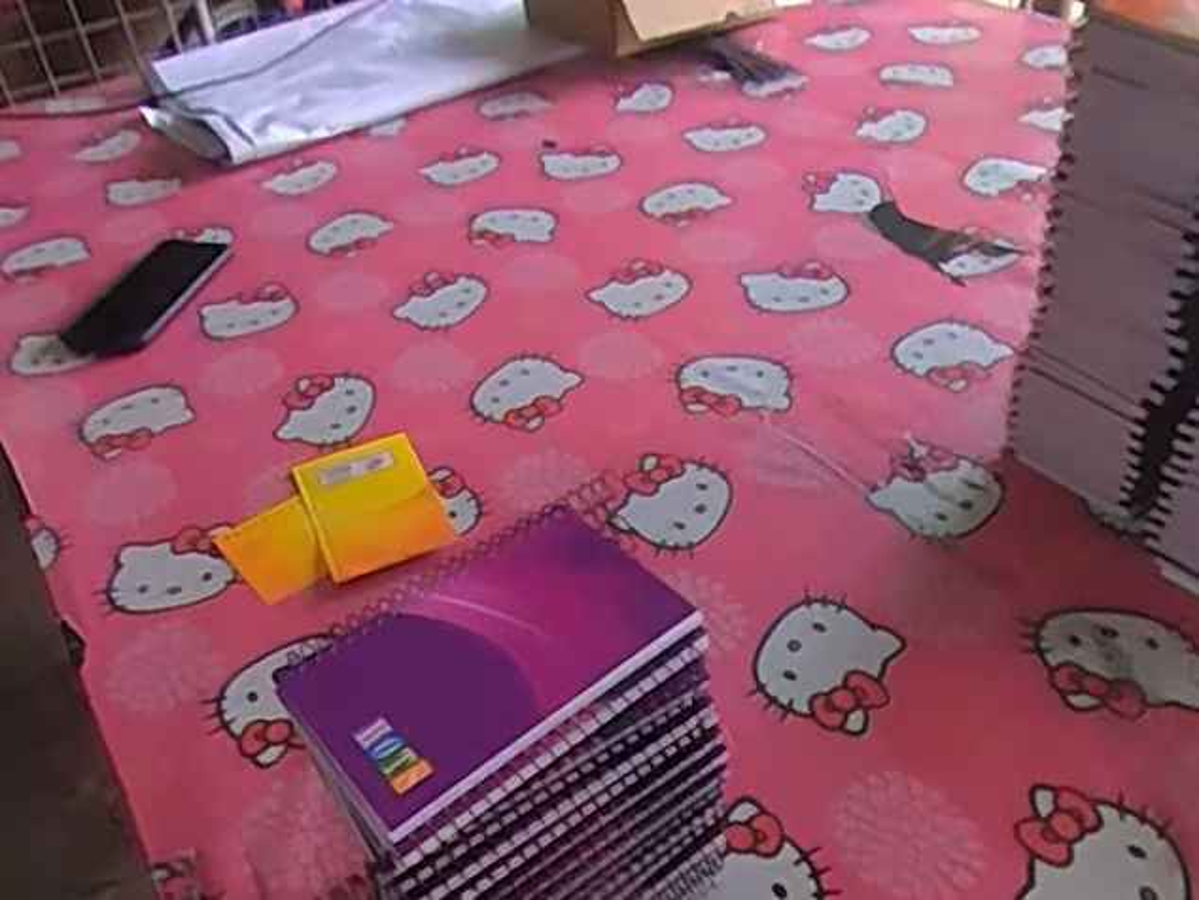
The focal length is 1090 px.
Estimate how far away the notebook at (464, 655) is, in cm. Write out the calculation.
Edges: (333, 777), (635, 560)
Physical size ≈ 13.3 cm
Size in the image = sqrt((635 - 333)^2 + (777 - 560)^2) = 372 px
Depth = focal length * physical size / size in the image = 1090 * 13.3 / 372 = 39.0 cm
